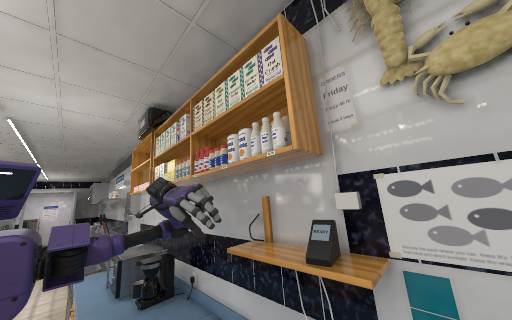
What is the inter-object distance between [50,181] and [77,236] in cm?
761.5

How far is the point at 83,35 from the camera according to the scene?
108.4 centimetres

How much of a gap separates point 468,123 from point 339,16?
625mm

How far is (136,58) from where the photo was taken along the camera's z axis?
1.28 metres

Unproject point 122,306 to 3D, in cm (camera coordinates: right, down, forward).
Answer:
(-98.1, 107.6, 135.3)

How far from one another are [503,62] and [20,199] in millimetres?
1673

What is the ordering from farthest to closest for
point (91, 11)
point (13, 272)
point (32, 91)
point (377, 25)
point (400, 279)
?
1. point (32, 91)
2. point (91, 11)
3. point (13, 272)
4. point (377, 25)
5. point (400, 279)

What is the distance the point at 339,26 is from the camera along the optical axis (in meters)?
0.78

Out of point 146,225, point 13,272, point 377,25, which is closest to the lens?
point 377,25

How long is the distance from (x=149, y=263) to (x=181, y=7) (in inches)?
65.47

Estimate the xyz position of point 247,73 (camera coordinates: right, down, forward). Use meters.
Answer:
(-0.041, -0.416, 0.887)

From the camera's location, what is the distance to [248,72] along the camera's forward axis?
88.2cm

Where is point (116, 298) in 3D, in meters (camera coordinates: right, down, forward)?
(-1.097, 1.089, 1.449)

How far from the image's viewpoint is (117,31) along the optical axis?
1.07 meters

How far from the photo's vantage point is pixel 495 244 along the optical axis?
1.451 feet

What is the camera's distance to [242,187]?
44.30 inches

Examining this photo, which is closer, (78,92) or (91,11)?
(91,11)

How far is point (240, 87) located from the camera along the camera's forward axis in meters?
0.92

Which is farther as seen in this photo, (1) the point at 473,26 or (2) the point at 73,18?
(2) the point at 73,18

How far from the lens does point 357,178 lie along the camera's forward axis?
67.2 centimetres

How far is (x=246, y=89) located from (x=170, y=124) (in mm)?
1089

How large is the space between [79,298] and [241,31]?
2411mm
